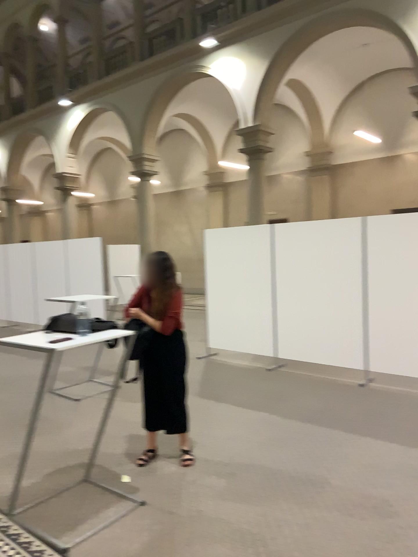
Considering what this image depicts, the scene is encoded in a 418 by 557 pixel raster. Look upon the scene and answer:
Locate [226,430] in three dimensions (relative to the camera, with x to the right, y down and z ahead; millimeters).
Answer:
(158, 1367, 4008)

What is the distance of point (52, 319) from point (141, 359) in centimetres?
71

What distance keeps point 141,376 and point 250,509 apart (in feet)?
3.93

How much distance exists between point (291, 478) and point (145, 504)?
993 millimetres

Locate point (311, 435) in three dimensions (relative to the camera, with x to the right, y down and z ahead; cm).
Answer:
(86, 136, 387)

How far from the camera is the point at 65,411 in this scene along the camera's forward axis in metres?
4.59

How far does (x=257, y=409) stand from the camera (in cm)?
451

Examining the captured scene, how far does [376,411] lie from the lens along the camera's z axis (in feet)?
14.4

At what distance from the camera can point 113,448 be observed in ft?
12.2

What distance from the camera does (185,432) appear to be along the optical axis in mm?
3539

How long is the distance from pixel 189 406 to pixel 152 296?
171 centimetres

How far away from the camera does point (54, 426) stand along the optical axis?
420cm

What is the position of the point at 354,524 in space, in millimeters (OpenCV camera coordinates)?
(831, 1428, 2633)

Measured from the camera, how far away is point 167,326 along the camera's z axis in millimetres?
3312

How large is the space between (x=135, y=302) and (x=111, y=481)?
4.09 ft

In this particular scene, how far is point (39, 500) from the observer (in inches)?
117

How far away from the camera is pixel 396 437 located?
12.5 ft
